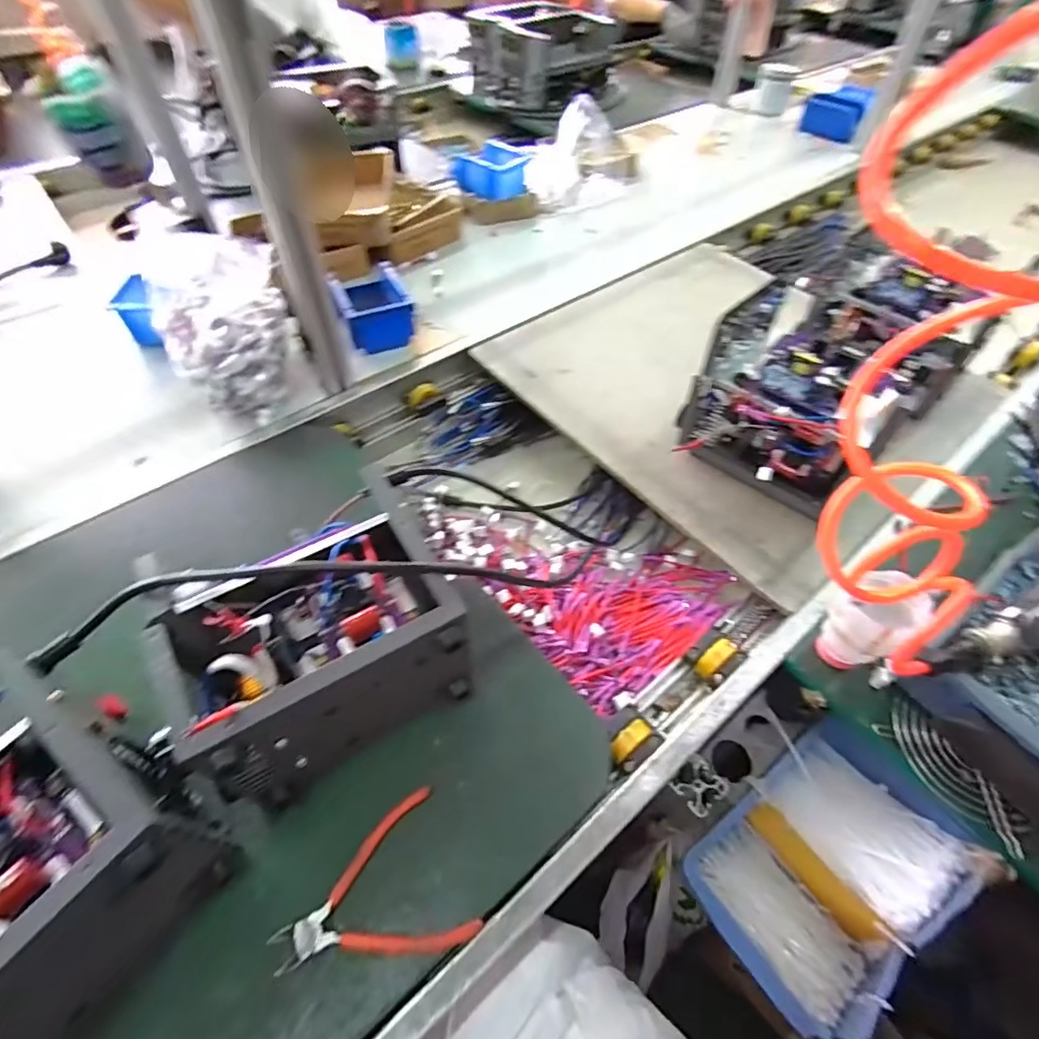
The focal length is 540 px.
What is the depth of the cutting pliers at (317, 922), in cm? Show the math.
Edges: (428, 787), (277, 977)
Physical size across the line of sight ≈ 18.8 cm
Apparent size = √((428 − 277)² + (977 − 787)²) = 243 px
Depth = focal length × physical size ÷ apparent size = 540 × 18.8 ÷ 243 = 41.8 cm
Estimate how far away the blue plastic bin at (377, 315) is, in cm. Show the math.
Edges: (378, 265), (405, 347)
Physical size across the line of sight ≈ 13.4 cm
Apparent size = √((405 − 378)² + (347 − 265)²) = 86 px
Depth = focal length × physical size ÷ apparent size = 540 × 13.4 ÷ 86 = 84.1 cm
